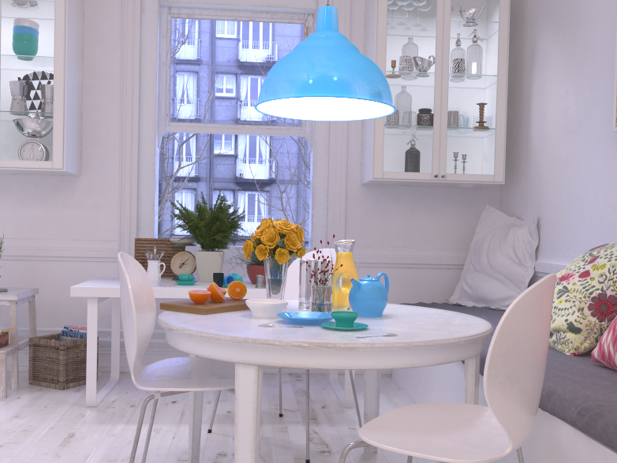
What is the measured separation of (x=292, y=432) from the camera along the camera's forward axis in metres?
3.18

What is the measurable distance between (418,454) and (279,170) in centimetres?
652

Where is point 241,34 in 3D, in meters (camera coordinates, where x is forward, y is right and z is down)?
(4.67, -0.44, -1.31)

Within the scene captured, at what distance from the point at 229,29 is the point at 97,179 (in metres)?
1.32

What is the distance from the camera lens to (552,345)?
2694 mm

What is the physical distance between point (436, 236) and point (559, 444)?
264 centimetres

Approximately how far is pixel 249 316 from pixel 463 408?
0.80 m

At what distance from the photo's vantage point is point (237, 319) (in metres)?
2.29

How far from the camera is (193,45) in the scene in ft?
15.2

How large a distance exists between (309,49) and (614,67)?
5.07 feet

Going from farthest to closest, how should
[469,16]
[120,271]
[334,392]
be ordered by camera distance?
[469,16] > [334,392] > [120,271]

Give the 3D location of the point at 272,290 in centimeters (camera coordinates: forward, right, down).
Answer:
(265, -14, 22)

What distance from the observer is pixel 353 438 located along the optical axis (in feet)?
10.2

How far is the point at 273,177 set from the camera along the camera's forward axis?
7888mm

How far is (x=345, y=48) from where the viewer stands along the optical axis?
2688 millimetres

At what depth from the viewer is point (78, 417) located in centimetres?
333

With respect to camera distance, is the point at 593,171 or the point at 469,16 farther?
the point at 469,16

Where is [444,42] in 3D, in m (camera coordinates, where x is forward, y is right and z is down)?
(4.24, 0.82, -1.14)

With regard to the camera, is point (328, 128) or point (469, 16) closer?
point (469, 16)

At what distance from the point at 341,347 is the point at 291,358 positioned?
143mm

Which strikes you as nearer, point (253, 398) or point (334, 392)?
point (253, 398)

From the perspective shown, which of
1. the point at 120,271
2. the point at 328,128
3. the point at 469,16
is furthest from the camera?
the point at 328,128

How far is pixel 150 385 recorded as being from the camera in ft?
7.11
